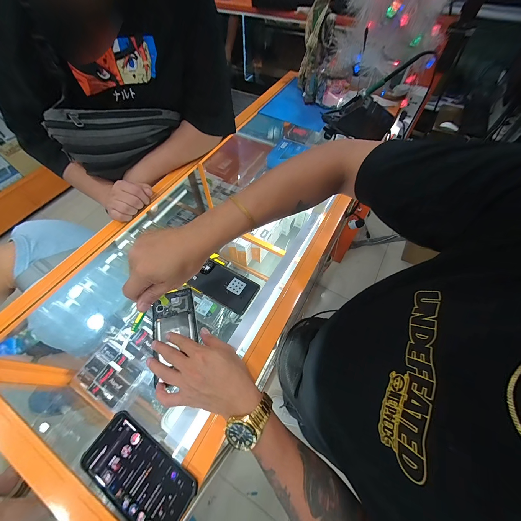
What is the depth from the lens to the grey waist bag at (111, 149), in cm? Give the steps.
Edges: (42, 123), (180, 124)
Actual span parallel to the image plane ≈ 33.0 cm
Span in pixels = √((180 − 42)² + (124 − 123)²) = 138 px
Focal length ≈ 230 px
Distance from the camera = focal length × actual span / span in pixels = 230 × 33.0 / 138 = 55.0 cm
